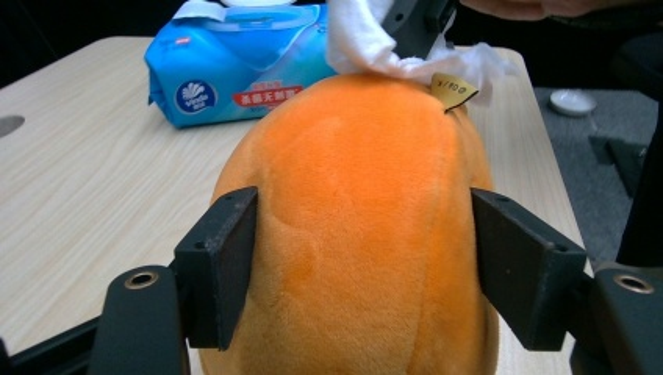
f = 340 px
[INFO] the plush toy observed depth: 3 in
